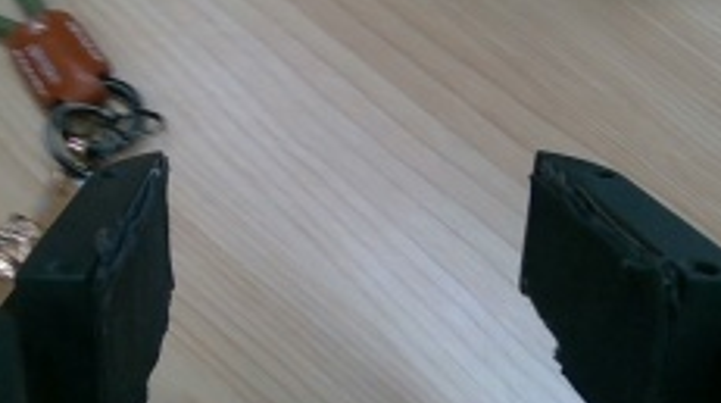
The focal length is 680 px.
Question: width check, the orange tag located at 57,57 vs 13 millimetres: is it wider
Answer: yes

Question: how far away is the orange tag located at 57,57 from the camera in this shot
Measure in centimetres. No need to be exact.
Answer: 22 centimetres

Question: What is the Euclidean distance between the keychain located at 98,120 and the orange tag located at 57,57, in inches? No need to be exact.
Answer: 1 inch

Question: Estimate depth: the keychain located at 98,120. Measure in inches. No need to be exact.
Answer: 8 inches

